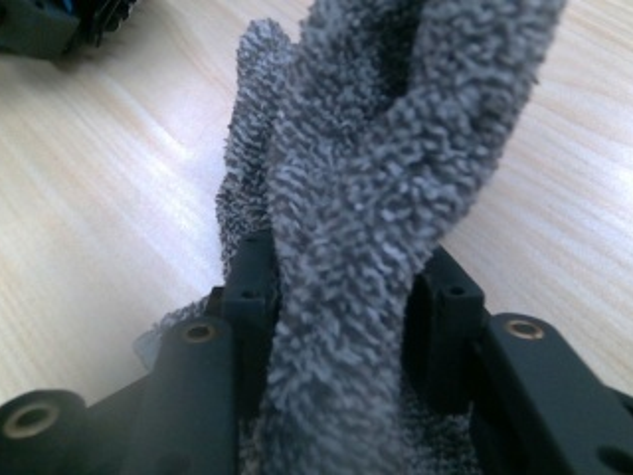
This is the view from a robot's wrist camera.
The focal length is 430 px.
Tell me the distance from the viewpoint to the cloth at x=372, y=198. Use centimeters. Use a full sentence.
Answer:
The distance between the lens and the cloth at x=372, y=198 is 7.3 centimeters.
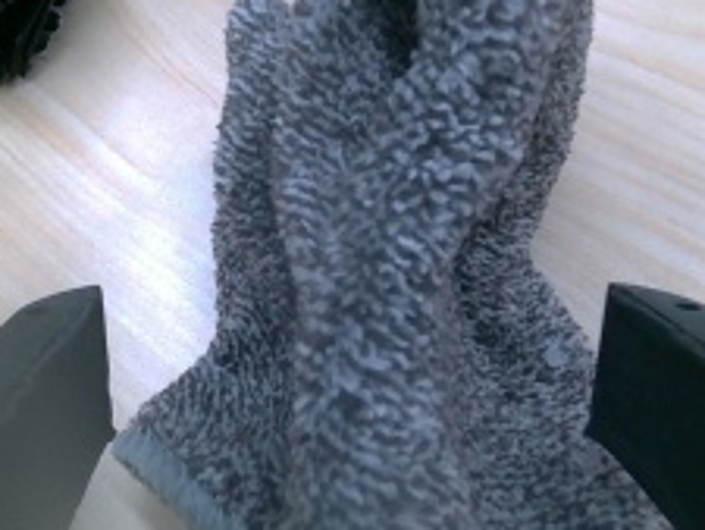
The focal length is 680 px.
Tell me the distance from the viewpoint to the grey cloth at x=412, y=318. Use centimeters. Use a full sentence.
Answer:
The distance between the lens and the grey cloth at x=412, y=318 is 7.8 centimeters.
